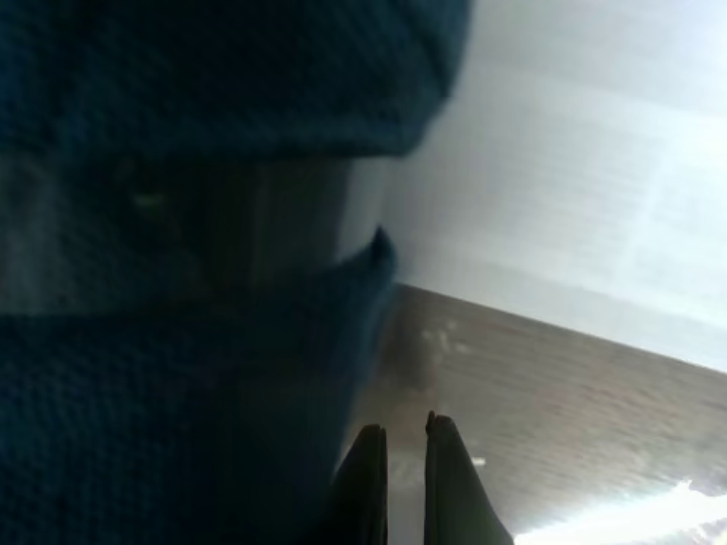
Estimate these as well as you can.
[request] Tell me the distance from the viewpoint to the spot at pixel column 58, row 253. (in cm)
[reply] approximately 8.9 centimeters
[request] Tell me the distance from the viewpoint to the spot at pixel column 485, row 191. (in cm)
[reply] approximately 9.1 centimeters
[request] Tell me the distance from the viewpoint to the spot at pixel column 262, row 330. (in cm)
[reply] approximately 9.4 centimeters
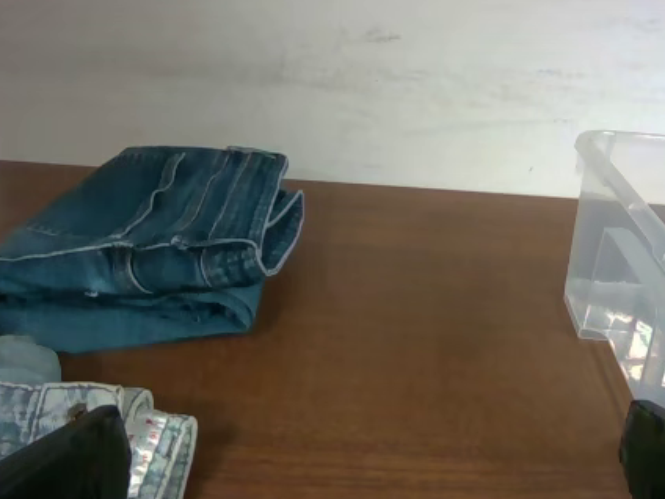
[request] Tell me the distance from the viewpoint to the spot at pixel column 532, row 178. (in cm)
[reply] approximately 59.1 centimeters
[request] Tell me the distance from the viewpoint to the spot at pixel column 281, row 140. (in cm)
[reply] approximately 61.9 centimeters
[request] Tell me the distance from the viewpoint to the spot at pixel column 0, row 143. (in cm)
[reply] approximately 68.1 centimeters
